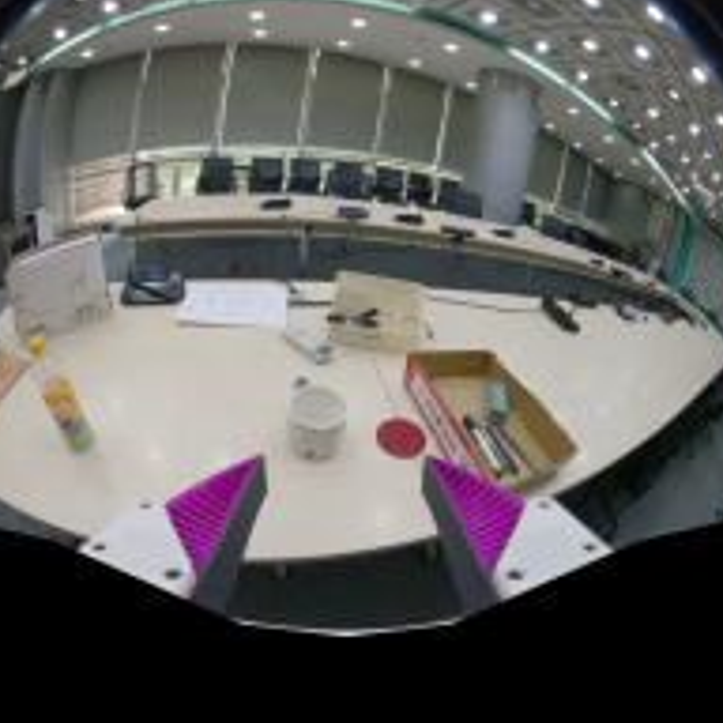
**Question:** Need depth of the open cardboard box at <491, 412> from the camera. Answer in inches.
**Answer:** Depth: 24.2 in.

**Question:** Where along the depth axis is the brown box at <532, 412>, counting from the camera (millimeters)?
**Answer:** 618 mm.

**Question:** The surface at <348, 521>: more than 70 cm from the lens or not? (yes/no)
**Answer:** no

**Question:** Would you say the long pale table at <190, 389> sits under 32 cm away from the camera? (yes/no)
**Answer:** no

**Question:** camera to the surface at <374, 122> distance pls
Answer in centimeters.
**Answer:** It's about 458.5 cm away.

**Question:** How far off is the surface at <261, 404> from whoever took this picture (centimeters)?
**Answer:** It's roughly 58.3 cm from the lens.

